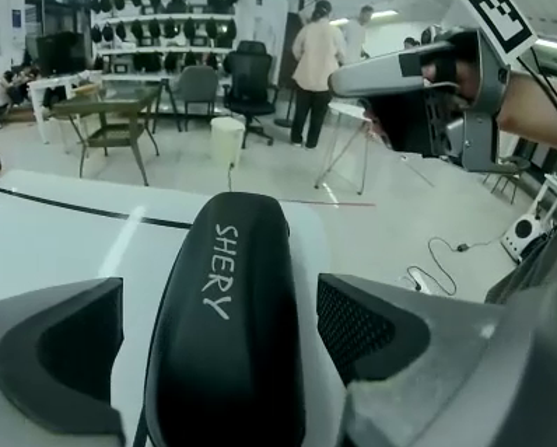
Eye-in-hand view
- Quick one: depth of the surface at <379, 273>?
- 1257 millimetres.
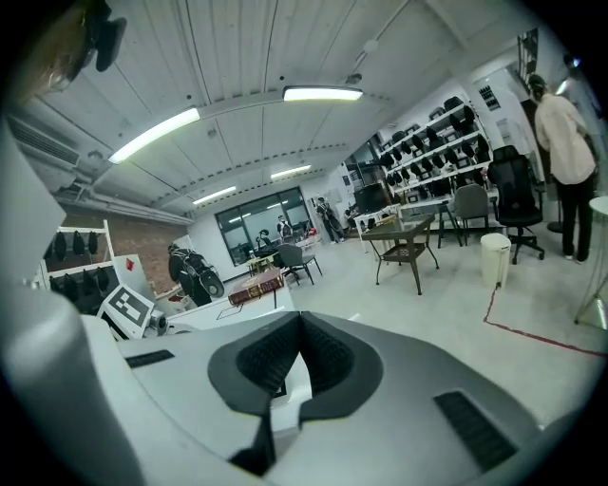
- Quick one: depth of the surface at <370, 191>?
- 2375 millimetres.
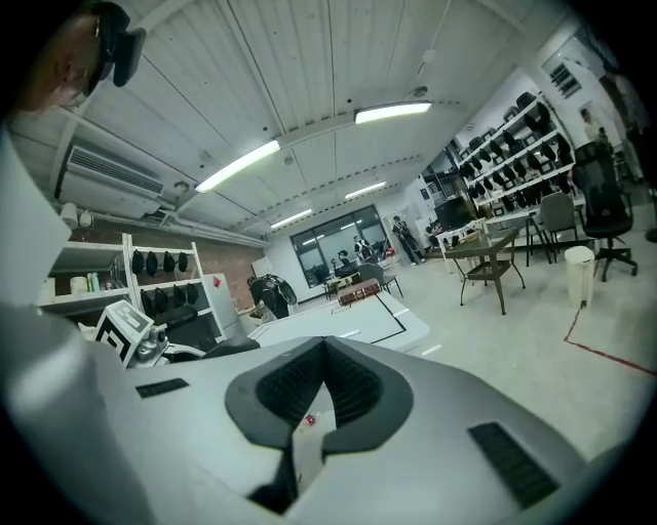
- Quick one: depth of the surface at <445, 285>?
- 2134 millimetres.
